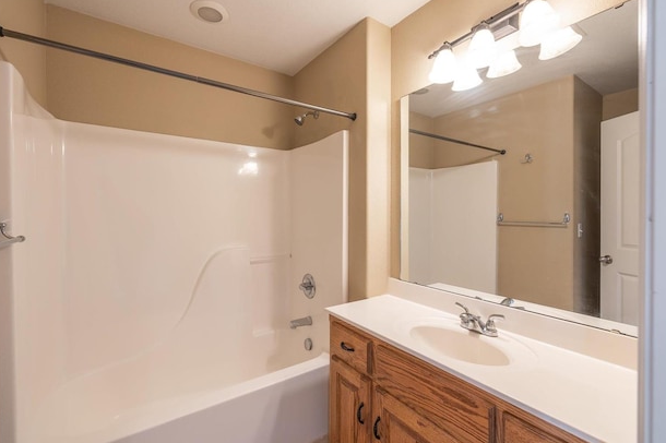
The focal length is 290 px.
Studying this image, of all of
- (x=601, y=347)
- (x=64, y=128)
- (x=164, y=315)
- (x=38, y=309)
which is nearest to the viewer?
(x=601, y=347)

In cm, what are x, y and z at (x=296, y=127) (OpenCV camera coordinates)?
(-31, -81, 244)

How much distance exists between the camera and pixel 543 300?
3.86 feet

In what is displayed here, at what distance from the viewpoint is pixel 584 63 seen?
1.11 metres

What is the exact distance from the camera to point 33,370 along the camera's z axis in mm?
1220

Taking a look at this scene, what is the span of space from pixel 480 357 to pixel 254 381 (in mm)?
1058

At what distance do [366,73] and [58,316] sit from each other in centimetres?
219

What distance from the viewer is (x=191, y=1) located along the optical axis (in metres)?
1.59

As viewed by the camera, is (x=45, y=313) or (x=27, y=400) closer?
(x=27, y=400)

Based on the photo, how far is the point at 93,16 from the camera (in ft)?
5.60

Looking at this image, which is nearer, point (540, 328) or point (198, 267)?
point (540, 328)

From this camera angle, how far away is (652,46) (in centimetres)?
37

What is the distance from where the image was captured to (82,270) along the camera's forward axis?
1643 millimetres

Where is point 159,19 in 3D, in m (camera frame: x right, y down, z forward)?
(-1.06, -1.24, 1.74)

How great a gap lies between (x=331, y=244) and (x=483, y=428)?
1.24 meters

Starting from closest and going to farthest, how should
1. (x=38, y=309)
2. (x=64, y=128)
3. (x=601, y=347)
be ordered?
(x=601, y=347) < (x=38, y=309) < (x=64, y=128)

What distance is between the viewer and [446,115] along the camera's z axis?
156 cm

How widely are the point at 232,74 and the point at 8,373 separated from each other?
2.08 m

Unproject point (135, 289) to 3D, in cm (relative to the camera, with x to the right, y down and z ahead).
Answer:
(-125, 43, 179)

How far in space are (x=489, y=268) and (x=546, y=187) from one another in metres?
0.43

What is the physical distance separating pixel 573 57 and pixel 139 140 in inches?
89.4

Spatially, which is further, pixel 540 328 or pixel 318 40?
pixel 318 40

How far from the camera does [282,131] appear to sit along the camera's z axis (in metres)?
2.42
